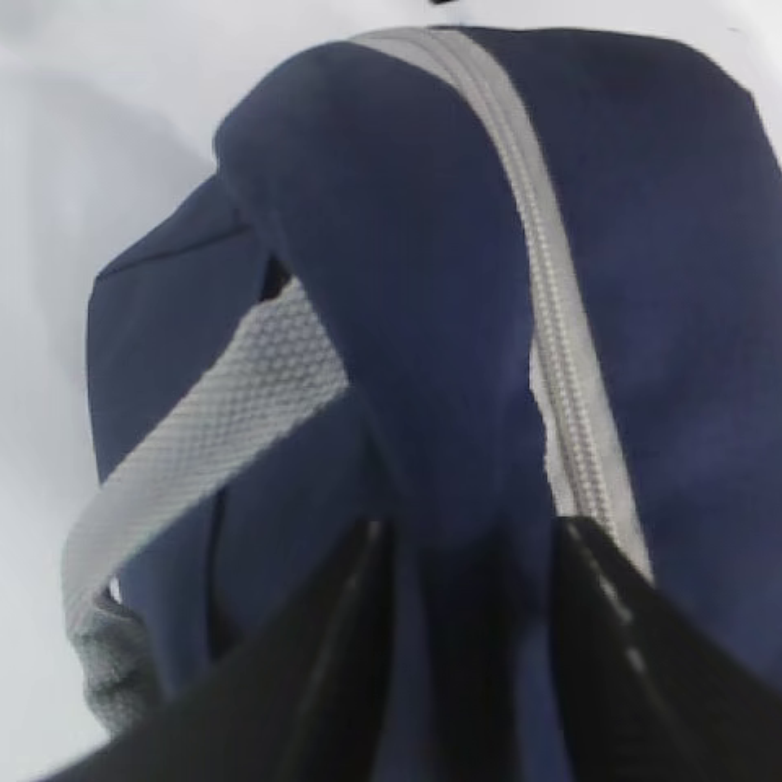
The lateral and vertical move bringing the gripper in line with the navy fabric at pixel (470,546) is 1 mm to the left and 12 mm up.
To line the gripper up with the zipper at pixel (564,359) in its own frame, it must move 32 mm up.
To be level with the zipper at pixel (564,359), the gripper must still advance 18 mm.
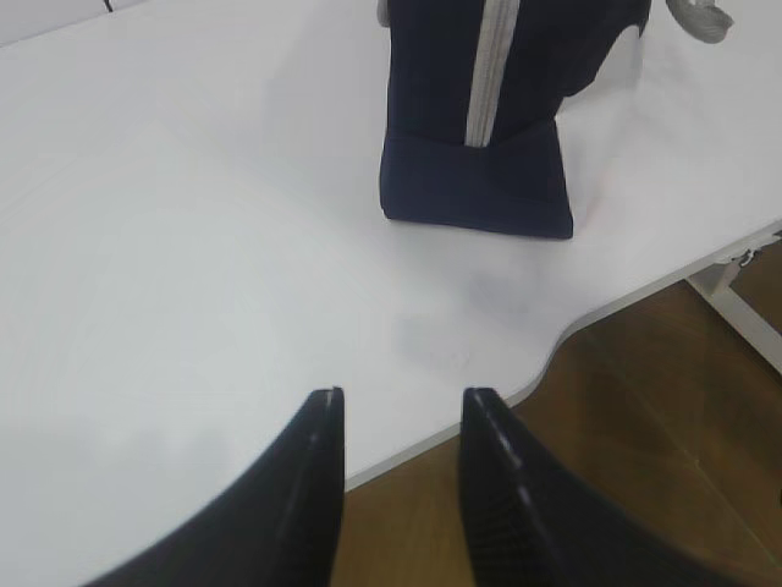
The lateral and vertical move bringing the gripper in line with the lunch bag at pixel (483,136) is 50 mm to the right and 24 mm up.
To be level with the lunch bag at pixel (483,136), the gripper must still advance 260 mm.
